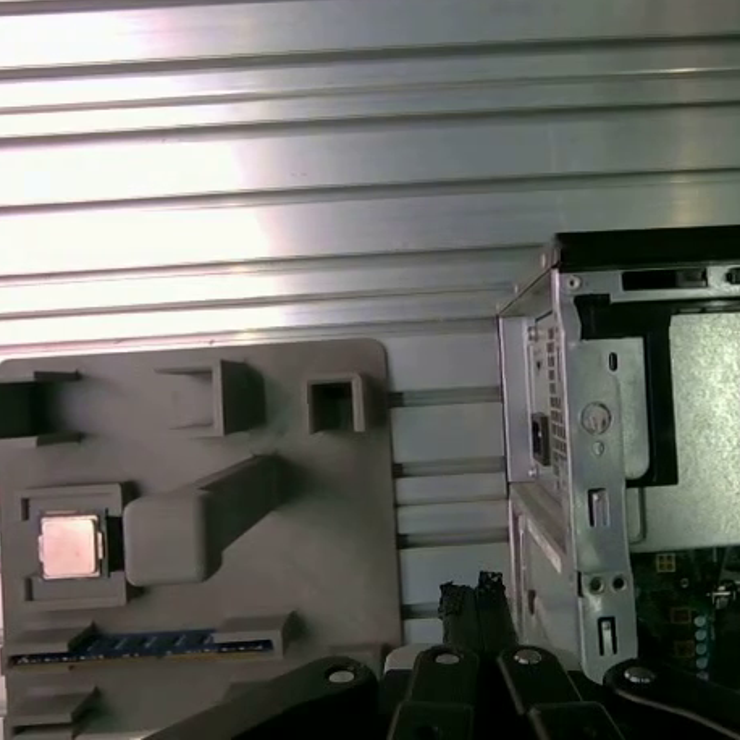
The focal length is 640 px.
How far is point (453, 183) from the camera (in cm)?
36.8
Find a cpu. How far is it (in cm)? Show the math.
Pixel: (70, 546)
Endpoints: (39, 546), (102, 546)
Size in pixels = 102 - 39 = 63 px
Real size ≈ 3.3 cm
Depth = focal length · real size / size in pixels = 640 · 3.3 / 63 = 33.5 cm
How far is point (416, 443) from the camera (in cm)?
36.2
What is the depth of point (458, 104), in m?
0.37
